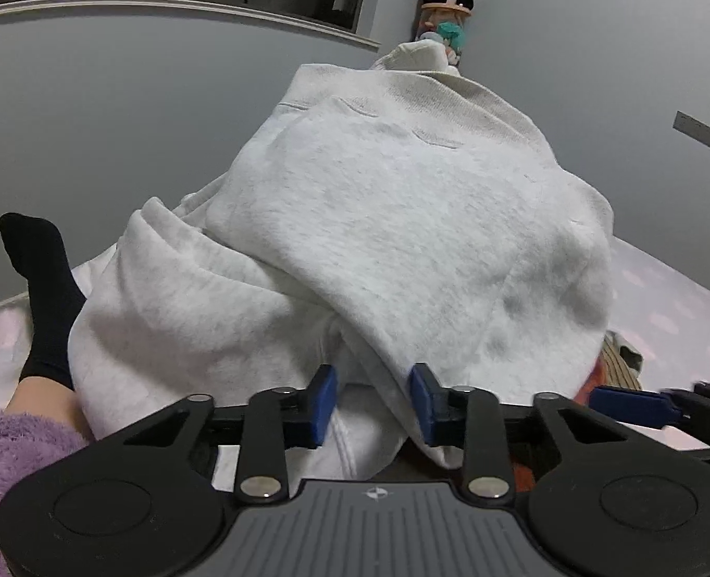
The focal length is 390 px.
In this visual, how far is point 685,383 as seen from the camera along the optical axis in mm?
361

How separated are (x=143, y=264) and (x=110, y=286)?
0.030 m

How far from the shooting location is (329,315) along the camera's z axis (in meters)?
0.163

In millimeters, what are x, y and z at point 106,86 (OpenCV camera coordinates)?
(-726, -571, 826)

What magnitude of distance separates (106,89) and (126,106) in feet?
0.287

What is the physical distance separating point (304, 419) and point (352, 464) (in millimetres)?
78

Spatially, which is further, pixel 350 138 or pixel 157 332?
pixel 350 138

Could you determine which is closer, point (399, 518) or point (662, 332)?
point (399, 518)

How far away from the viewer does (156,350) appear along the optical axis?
0.543 feet

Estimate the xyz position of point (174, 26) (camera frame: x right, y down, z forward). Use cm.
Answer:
(-55.7, -78.2, 87.3)

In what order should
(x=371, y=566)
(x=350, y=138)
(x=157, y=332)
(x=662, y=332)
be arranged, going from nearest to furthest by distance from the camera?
1. (x=371, y=566)
2. (x=157, y=332)
3. (x=350, y=138)
4. (x=662, y=332)

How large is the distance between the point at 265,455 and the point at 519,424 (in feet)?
0.201

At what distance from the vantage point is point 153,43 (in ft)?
2.819

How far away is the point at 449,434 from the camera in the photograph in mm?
96

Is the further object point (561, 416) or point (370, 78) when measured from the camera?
point (370, 78)

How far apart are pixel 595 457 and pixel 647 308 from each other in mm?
657

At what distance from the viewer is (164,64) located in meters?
0.922

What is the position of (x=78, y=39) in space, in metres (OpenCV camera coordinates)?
(-0.774, -0.674, 0.686)

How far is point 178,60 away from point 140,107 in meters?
0.186

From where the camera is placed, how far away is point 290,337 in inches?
6.47

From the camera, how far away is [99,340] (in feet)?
0.579

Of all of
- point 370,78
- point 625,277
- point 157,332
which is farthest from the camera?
point 625,277

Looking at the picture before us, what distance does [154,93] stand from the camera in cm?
95.1
